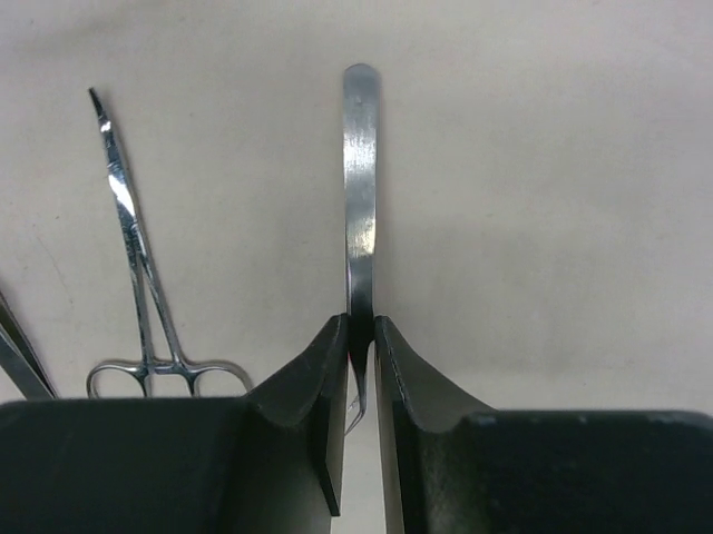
Depth estimate for point (612, 364), please.
[a] 0.11 meters
[b] 0.17 meters
[c] 0.07 meters
Answer: b
From the camera's viewpoint, is point (611, 111) closer in than point (54, 286)?
[a] No
[b] Yes
Answer: b
Find the distance between point (302, 337) and the camera.
[a] 0.26 meters
[b] 0.16 meters
[c] 0.10 meters
Answer: b
Quick one: depth of point (390, 267)?
[a] 1.26 meters
[b] 0.15 meters
[c] 0.62 meters
[d] 0.30 meters
Answer: b
From the camera, how far is point (273, 325)?
[a] 0.16 meters
[b] 0.29 meters
[c] 0.09 meters
[d] 0.05 meters
Answer: a
Along the viewing direction, how far away is point (692, 398)?
[a] 0.17 meters
[b] 0.36 meters
[c] 0.25 meters
[d] 0.52 meters
Answer: a
From point (692, 398), how far is point (612, 364)?
[a] 0.04 meters
[b] 0.02 meters
Answer: a
